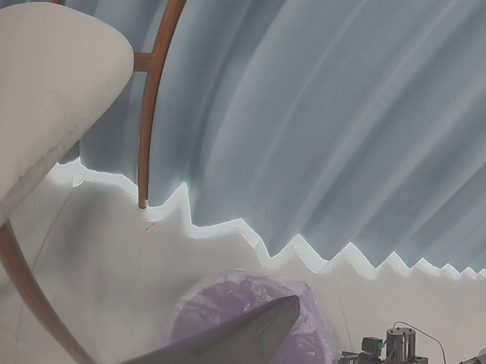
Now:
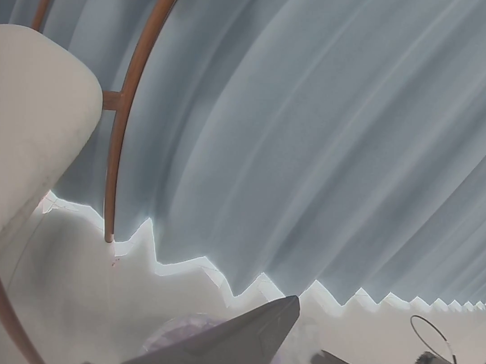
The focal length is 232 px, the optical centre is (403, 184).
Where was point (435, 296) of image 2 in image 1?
[466, 264]
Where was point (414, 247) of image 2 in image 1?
[449, 211]
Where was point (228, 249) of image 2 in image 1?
[264, 210]
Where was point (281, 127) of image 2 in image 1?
[319, 82]
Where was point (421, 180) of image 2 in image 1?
[460, 141]
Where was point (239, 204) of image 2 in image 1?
[276, 164]
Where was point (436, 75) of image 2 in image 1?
[479, 29]
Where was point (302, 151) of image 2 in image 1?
[342, 106]
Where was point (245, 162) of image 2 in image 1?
[282, 120]
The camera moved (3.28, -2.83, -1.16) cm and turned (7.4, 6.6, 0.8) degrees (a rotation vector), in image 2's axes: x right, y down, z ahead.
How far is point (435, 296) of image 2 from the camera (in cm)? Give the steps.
Same point in image 1: (466, 264)
Lens distortion: too large to triangulate
Estimated depth ~ 119.2 cm
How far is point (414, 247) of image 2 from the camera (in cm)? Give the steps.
Same point in image 1: (449, 211)
Lens distortion: small
Without the rotation = (449, 211) rotated by (-7.4, -6.6, -0.8) degrees = (423, 241)
Disparity in x = 423 - 414 = 9 px, too small to triangulate
Estimated depth ~ 86.0 cm
